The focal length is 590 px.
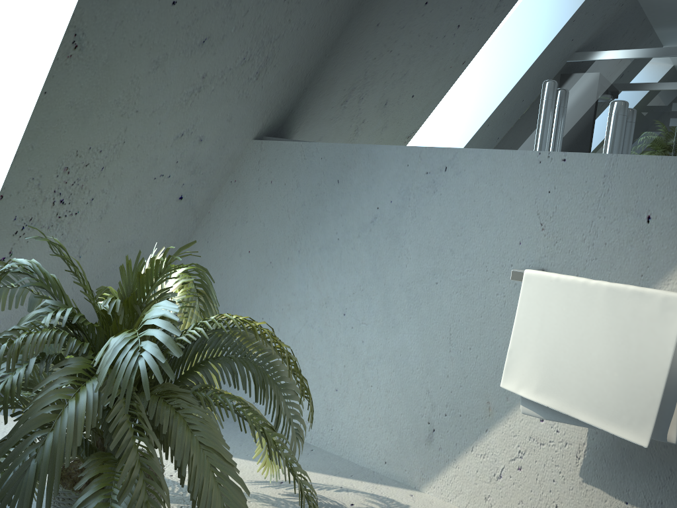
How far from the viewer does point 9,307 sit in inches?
63.0

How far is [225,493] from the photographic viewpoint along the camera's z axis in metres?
1.23

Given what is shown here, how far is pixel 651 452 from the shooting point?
1669mm

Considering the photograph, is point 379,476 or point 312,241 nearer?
point 379,476

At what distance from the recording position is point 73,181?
2127mm

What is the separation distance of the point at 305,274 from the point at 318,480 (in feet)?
2.59

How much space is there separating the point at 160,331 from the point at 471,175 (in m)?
1.23

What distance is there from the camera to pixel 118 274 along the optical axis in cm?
268

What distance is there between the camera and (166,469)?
2084 mm

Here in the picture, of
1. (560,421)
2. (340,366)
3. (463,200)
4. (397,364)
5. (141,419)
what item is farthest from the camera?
(340,366)

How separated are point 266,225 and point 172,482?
107 cm

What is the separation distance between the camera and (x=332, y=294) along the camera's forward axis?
7.63 ft

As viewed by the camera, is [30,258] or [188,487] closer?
[188,487]

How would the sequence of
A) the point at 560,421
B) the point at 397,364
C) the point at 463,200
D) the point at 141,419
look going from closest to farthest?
the point at 141,419 < the point at 560,421 < the point at 463,200 < the point at 397,364

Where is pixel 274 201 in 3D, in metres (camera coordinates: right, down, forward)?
(-0.27, -0.22, 2.50)

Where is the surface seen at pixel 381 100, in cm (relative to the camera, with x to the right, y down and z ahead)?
(17, -60, 231)

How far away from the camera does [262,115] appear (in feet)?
8.15

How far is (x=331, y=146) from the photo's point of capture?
7.58ft

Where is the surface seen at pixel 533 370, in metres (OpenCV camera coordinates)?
(0.55, 0.33, 1.65)

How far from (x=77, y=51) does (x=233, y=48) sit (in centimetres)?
56

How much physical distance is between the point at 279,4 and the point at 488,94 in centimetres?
81

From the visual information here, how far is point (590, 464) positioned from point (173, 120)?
72.4 inches

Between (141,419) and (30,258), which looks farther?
(30,258)
